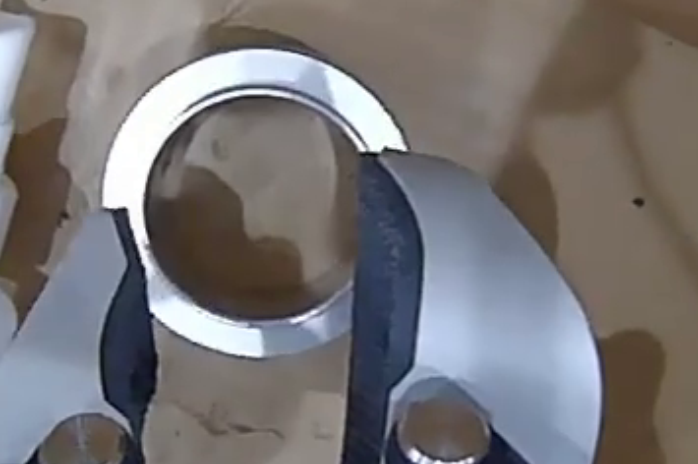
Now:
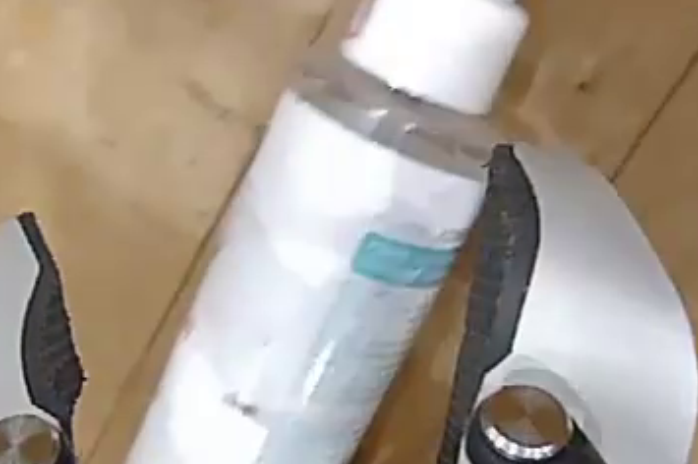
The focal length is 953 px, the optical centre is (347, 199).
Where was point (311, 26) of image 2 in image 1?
out of view
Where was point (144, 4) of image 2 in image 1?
out of view
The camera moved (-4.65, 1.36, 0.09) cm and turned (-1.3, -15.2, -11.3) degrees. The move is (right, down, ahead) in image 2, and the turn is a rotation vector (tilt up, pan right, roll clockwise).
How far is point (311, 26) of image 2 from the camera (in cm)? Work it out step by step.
Same point in image 1: out of view, so can't triangulate
Depth ~ 19.1 cm
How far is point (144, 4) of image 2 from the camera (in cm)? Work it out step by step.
Same point in image 1: out of view, so can't triangulate
Depth ~ 20.0 cm
